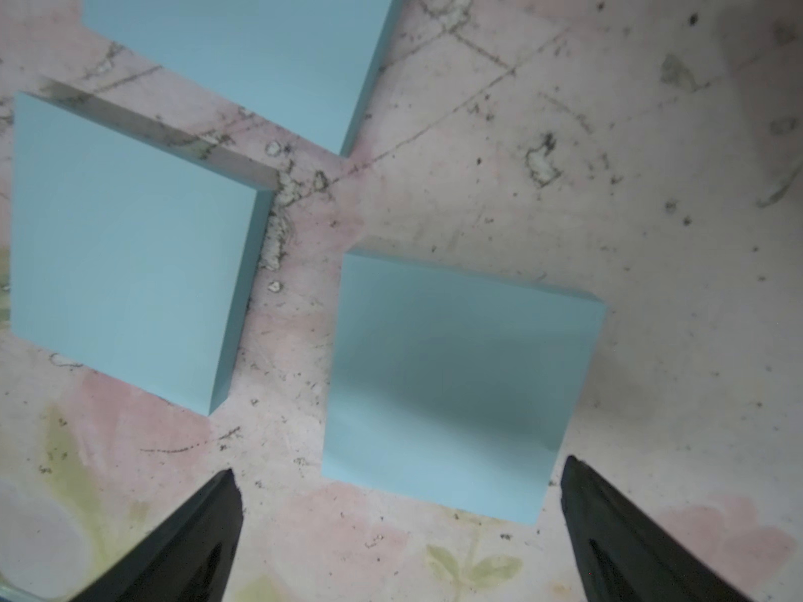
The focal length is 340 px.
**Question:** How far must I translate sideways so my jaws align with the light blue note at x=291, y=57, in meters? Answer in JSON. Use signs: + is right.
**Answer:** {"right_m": -0.029}

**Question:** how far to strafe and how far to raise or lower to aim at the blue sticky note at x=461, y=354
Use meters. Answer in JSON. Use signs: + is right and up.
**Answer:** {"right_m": 0.019, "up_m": 0.024}

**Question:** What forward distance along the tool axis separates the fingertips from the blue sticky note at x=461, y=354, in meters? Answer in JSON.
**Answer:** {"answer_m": 0.025}

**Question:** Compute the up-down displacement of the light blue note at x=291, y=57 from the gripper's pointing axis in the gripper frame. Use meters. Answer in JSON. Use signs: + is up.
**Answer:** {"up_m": 0.100}

